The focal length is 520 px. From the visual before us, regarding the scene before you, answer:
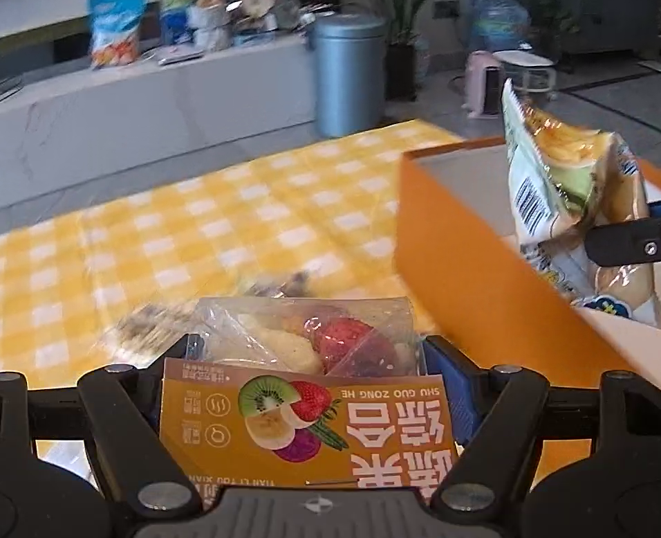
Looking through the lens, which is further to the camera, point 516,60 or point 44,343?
point 516,60

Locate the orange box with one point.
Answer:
[454, 231]

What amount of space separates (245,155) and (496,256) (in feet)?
4.664

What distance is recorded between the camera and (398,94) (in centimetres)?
199.9

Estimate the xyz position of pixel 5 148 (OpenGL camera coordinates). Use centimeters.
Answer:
(-96.8, 33.9, -128.7)

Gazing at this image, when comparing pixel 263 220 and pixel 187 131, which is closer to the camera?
pixel 263 220

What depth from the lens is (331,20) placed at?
61.23 inches

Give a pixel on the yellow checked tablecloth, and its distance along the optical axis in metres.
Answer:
[53, 273], 0.470 metres

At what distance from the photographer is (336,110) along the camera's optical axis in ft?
5.499

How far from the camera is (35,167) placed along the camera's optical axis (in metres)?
1.371

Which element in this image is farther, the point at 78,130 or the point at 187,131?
the point at 187,131

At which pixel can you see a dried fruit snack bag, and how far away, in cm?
(309, 412), 10.6 cm

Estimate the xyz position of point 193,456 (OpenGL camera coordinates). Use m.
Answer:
(-0.028, -0.039, -0.098)

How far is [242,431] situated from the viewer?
4.04 inches

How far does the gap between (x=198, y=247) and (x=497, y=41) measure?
2.119m

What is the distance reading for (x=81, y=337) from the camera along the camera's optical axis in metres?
0.400

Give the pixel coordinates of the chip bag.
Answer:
(558, 176)

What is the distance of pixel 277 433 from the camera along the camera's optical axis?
0.103 metres

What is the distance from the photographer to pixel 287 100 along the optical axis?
1715mm

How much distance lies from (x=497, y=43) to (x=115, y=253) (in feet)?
7.114

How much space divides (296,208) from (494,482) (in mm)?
509
